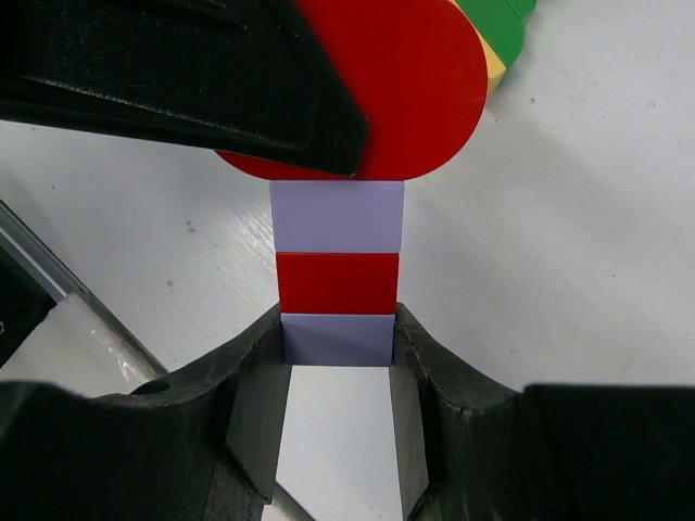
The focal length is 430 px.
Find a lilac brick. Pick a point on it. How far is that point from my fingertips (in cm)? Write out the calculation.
Where the fingertips would meet: at (340, 311), depth ~ 14.9 cm
Lilac brick: at (319, 216), depth ~ 10.9 cm
Forward = object depth - fingertip depth = 10.9 - 14.9 = -4.0 cm
Right of the fingertips ~ -0.4 cm
Down from the fingertips ~ -2.9 cm
Distance = sqrt(forward**2 + right**2 + down**2) = sqrt((-4.0)**2 + (-0.4)**2 + (-2.9)**2) = 5.0 cm
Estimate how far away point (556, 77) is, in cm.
23.7
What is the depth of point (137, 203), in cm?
28.0
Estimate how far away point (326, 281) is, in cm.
11.9
